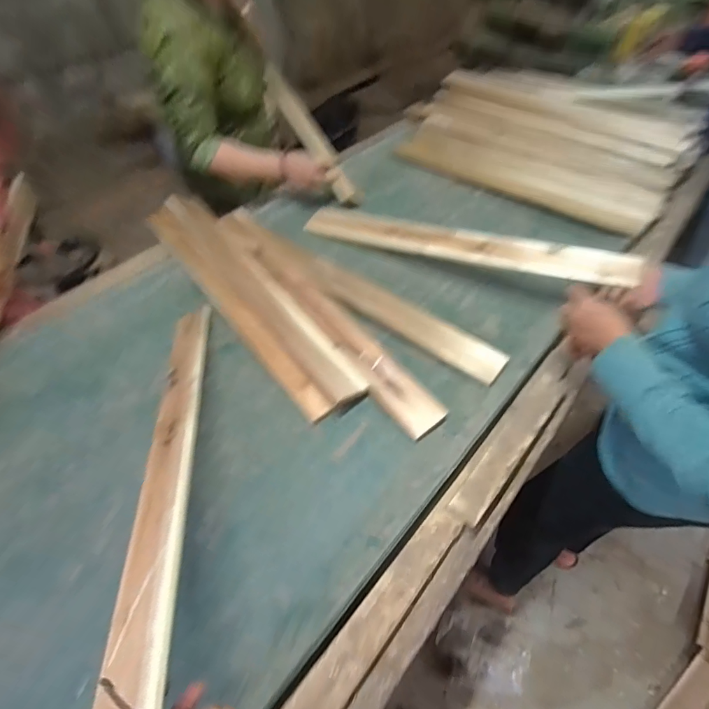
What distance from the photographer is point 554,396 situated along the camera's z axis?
0.702m

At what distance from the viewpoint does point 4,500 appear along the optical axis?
64.4 centimetres

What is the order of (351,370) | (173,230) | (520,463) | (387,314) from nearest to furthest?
1. (520,463)
2. (351,370)
3. (387,314)
4. (173,230)

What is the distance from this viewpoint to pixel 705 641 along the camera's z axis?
3.831 ft

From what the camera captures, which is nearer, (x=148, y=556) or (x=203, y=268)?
(x=148, y=556)

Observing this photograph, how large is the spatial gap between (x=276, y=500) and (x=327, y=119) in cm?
217.4

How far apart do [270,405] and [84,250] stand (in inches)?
74.35

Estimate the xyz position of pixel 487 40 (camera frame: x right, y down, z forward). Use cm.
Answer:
(63.8, -150.2, 194.9)

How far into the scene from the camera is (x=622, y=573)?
4.279 feet

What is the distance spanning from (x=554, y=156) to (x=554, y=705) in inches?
59.55

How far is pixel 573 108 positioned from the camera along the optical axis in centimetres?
132.2

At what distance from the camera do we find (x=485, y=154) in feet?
4.038

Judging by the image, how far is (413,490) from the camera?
2.018ft

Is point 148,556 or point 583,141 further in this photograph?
point 583,141

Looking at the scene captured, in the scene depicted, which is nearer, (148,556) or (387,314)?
(148,556)

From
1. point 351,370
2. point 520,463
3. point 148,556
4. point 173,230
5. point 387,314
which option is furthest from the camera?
point 173,230

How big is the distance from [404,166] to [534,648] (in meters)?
1.430

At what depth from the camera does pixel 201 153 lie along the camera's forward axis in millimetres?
1009

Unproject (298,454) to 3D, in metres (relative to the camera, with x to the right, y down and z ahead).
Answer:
(-0.092, 0.163, 0.681)

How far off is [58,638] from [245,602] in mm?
238

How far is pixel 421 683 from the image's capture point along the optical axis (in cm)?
112.1

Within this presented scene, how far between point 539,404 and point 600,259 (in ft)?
1.005

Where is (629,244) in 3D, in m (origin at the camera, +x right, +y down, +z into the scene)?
(0.655, -0.263, 0.975)
